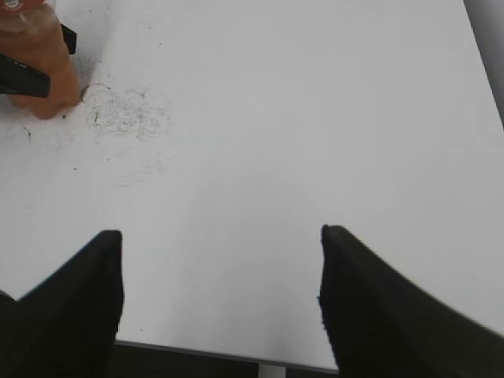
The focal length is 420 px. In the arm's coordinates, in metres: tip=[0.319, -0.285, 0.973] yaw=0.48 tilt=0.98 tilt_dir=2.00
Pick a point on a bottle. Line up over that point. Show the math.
Bottle: at (31, 52)
Where the gripper would land: (199, 364)
Gap right in the picture ~ -0.129 m
Gap up in the picture ~ 0.205 m
Picture right, in the arm's axes = (cos(yaw), sin(yaw)) = (cos(0.48), sin(0.48)) = (0.887, 0.462)
Picture up, in the arm's axes = (-sin(yaw), cos(yaw)) = (-0.462, 0.887)
Move = gap right * picture right + gap up * picture up = -0.129 * (0.887, 0.462) + 0.205 * (-0.462, 0.887) = (-0.209, 0.122) m
New position = tip + move = (0.319, -0.285) + (-0.209, 0.122) = (0.110, -0.163) m
Distance to move = sqrt((-0.209)**2 + 0.122**2) = 0.242 m
Lined up before moving (within 0.02 m)? 0.242 >= 0.02, so no
